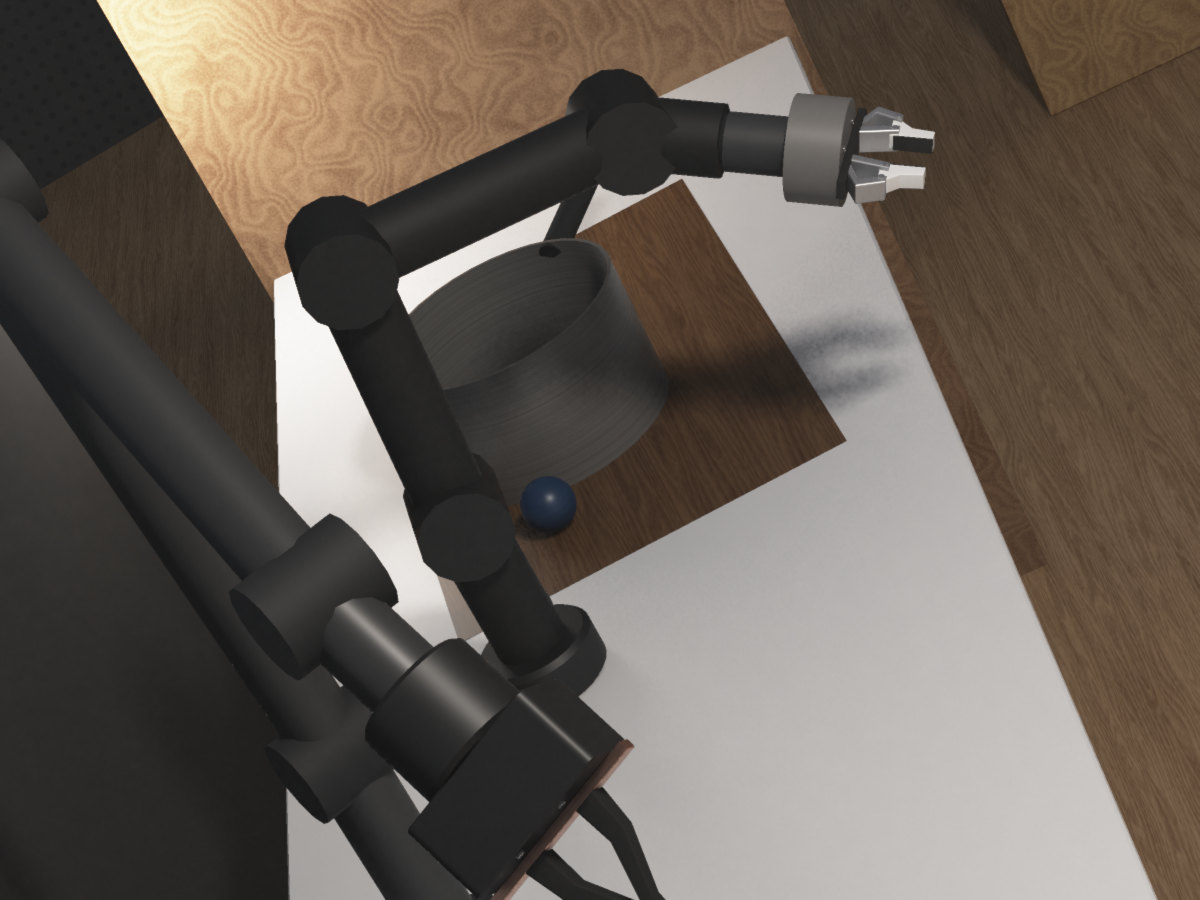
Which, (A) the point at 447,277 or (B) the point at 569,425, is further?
(A) the point at 447,277

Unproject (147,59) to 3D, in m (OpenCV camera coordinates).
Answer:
(-0.414, -0.357, 2.975)

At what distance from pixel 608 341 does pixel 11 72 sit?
3.231 meters

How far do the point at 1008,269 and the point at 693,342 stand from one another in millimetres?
1324

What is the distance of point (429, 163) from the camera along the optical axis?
10.007 ft

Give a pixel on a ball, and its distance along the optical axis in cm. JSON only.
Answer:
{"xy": [548, 504], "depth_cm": 242.6}

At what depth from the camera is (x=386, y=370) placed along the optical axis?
2.135 meters

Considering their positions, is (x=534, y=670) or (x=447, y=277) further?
(x=447, y=277)

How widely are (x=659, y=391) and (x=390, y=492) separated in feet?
0.807

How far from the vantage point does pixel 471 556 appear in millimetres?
2192

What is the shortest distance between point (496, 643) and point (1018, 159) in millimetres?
1988

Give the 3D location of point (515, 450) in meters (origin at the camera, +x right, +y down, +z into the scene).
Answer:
(-0.065, 0.000, 2.485)

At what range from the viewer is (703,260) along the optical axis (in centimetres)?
271.9

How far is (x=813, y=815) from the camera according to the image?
2.020 metres

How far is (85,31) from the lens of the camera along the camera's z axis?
5.525 m

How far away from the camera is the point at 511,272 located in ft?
8.611

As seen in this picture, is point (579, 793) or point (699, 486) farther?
point (699, 486)

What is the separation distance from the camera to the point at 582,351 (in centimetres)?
246.7
